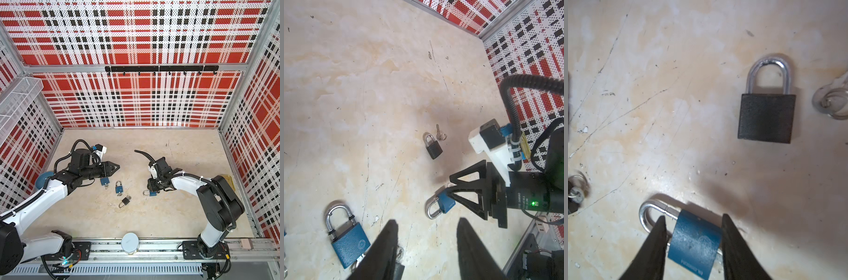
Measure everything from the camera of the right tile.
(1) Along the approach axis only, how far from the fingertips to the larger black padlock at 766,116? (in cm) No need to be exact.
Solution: Approx. 3 centimetres
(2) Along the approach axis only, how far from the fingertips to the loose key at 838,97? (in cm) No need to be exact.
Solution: Approx. 3 centimetres
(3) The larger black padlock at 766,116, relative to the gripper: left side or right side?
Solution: Right
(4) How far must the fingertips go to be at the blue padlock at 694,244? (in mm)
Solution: Approx. 32 millimetres
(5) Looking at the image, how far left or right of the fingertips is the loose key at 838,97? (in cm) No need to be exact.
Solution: Right 9 centimetres
